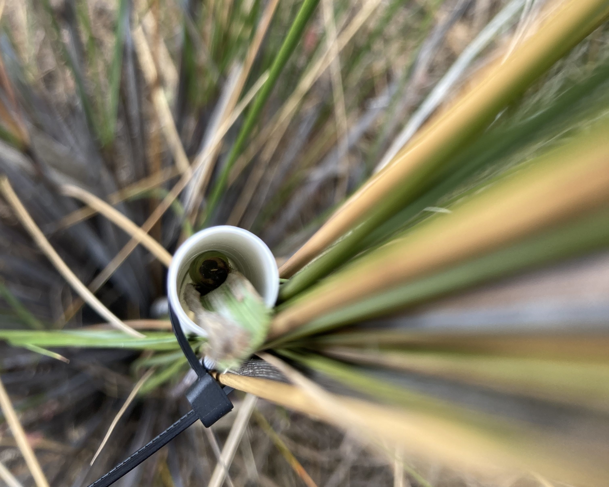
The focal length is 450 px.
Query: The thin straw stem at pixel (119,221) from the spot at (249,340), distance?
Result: ~0.085 m
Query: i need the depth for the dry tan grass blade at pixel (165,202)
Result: ~0.159 m
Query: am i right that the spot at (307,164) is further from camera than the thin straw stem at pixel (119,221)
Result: yes
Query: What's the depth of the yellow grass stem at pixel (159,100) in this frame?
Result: ~0.149 m
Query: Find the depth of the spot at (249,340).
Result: ~0.072 m
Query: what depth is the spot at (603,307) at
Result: ~0.052 m
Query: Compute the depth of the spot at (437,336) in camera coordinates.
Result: ~0.065 m
